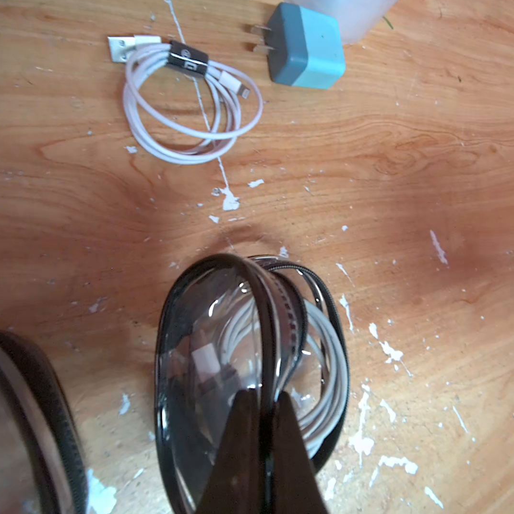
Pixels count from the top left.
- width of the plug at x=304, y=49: 5.2 centimeters
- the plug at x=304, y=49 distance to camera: 19.8 centimeters
